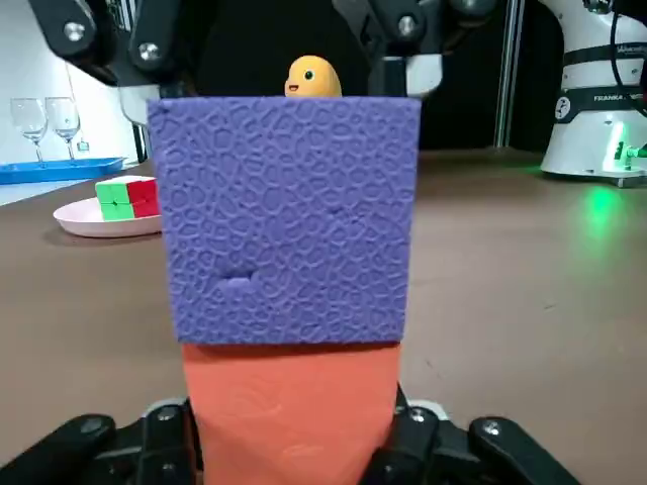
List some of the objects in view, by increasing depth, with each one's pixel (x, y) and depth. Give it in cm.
- rubik's cube: [123, 197]; 45.0 cm
- pink plate: [82, 217]; 47.6 cm
- yellow toy figure: [308, 76]; 77.2 cm
- blue tray: [19, 173]; 94.1 cm
- wine glass: [28, 115]; 102.9 cm
- wine glass: [63, 114]; 107.0 cm

